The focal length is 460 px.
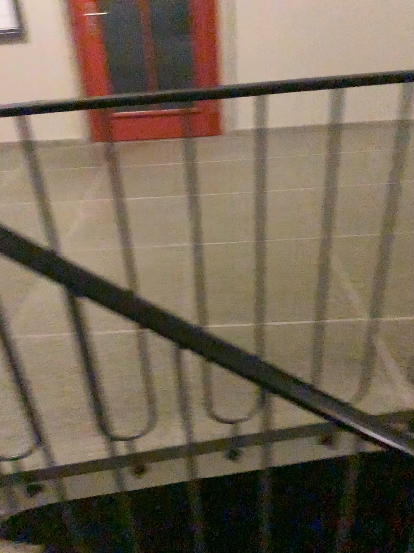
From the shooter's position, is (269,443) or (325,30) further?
(325,30)

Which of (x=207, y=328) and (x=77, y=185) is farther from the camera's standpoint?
(x=77, y=185)

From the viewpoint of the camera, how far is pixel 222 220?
8.37ft

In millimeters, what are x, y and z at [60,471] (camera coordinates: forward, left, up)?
(1043, 333, -457)

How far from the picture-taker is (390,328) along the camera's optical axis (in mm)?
1644

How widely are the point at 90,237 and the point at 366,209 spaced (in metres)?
1.54

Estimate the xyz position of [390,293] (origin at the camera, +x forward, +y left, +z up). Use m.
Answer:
(1.86, -0.75, -0.09)

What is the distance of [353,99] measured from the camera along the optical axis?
13.9 ft

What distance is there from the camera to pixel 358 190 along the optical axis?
2854mm

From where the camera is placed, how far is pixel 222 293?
1.89 metres

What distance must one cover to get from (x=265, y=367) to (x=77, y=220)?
2137mm

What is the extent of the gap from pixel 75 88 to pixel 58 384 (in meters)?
3.17

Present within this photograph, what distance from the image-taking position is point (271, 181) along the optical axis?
304 centimetres

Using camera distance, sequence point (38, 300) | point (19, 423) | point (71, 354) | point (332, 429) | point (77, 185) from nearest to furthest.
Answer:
point (332, 429), point (19, 423), point (71, 354), point (38, 300), point (77, 185)

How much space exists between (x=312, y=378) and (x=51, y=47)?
11.5 feet

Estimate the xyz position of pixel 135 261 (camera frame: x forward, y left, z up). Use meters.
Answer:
(2.16, 0.33, 0.04)

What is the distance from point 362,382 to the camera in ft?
4.78

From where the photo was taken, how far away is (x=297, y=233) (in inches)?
94.2

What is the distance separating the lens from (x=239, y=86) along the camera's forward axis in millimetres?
1034

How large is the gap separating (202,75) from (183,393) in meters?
3.14

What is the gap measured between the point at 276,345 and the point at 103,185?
197 cm

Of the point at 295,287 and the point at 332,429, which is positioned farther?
the point at 295,287

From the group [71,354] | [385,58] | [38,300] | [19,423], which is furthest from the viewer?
[385,58]
